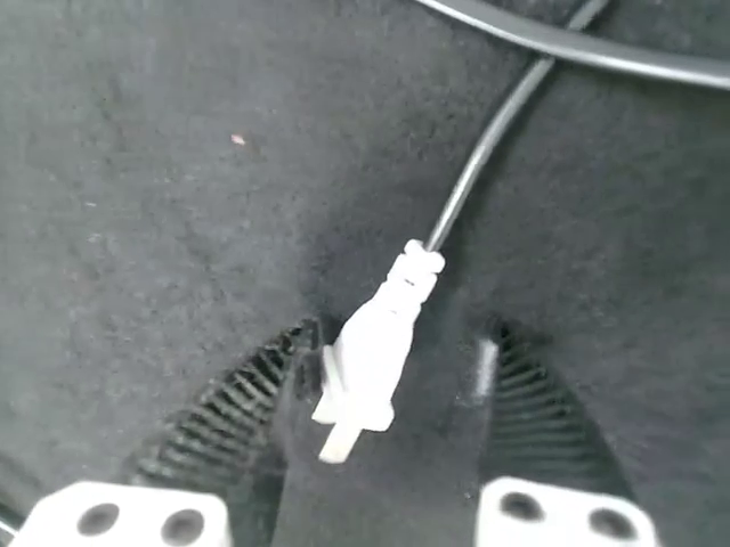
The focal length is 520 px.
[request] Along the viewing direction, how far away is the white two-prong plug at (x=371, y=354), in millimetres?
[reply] Around 109 mm.
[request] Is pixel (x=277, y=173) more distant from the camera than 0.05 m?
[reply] yes
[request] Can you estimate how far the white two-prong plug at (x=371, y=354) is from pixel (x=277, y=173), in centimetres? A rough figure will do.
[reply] Just about 4 cm.
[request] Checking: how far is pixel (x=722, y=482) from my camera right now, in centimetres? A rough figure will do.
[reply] I'd say 13 cm.
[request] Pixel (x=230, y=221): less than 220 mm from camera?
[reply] yes
